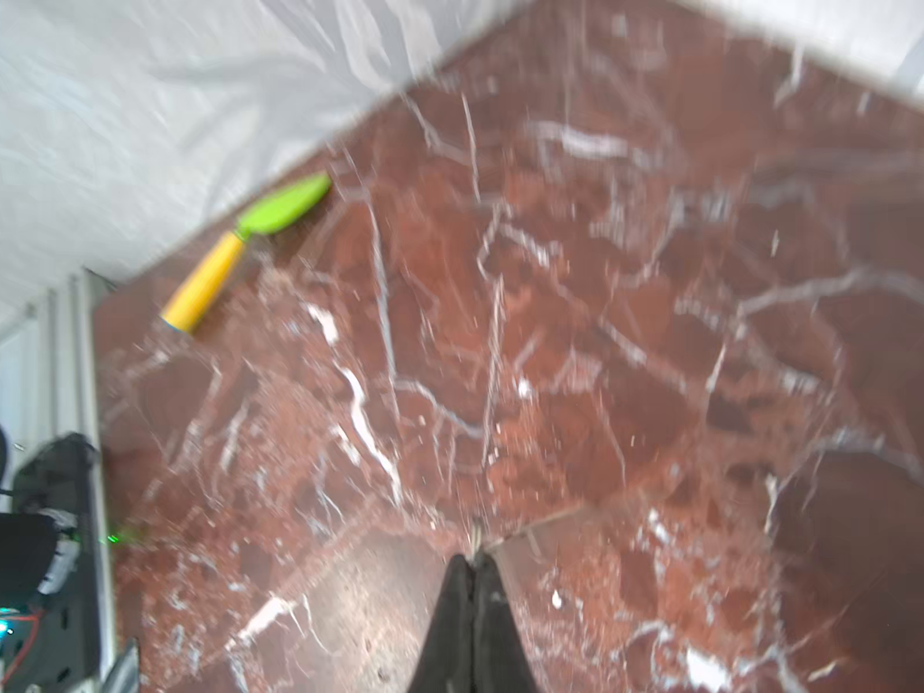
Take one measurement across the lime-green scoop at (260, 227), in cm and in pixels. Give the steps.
Real size ~ 20.5 cm
Endpoints: (167, 322), (313, 175)
Size in pixels = sqrt((313 - 167)**2 + (322 - 175)**2) = 207 px
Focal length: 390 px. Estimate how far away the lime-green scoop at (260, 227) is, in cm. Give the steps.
Depth = focal length * real size / size in pixels = 390 * 20.5 / 207 = 38.6 cm
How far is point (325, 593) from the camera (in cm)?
26.4
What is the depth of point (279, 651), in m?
0.257
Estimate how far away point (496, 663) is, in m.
0.062
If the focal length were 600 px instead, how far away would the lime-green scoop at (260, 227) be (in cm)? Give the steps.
Depth = focal length * real size / size in pixels = 600 * 20.5 / 207 = 59.4 cm
